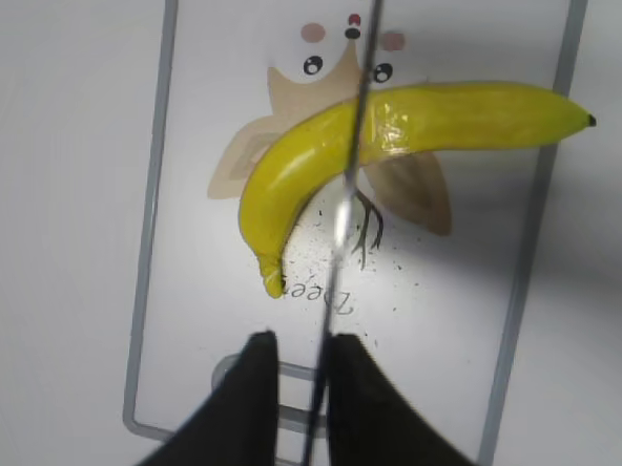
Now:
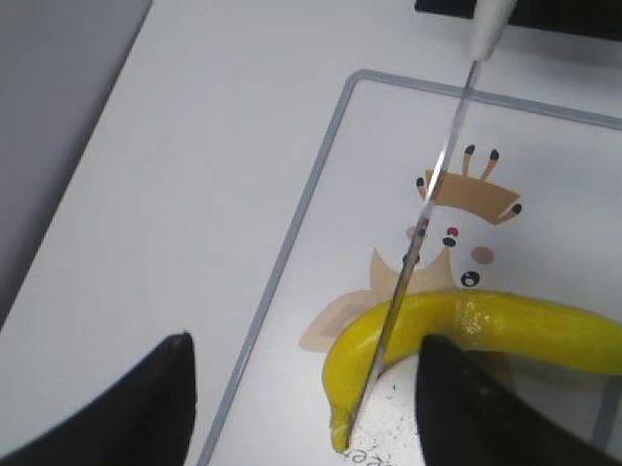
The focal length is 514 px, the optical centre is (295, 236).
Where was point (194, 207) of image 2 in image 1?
[33, 54]
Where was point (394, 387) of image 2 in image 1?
[320, 213]
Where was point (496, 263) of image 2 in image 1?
[408, 47]
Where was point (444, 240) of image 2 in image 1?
[347, 33]
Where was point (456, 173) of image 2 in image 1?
out of view
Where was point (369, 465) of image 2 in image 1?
[309, 296]
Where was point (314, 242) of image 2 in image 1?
[195, 69]
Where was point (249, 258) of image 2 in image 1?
[122, 106]
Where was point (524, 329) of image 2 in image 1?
[449, 118]
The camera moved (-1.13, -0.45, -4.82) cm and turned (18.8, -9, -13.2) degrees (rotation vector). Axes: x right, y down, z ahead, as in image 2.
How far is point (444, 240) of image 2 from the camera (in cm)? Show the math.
Match in image 1: (347, 33)
Lens distortion: small
With the camera's turn undone = (347, 33) rotated by (-18.8, 9, 13.2) degrees = (449, 232)
Shift in y = 232 - 240 = -8 px, too small to triangulate
Estimated depth ≈ 34.6 cm
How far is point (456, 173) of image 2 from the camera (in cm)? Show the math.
Match in image 1: out of view, so can't triangulate
Estimated depth ≈ 35.3 cm
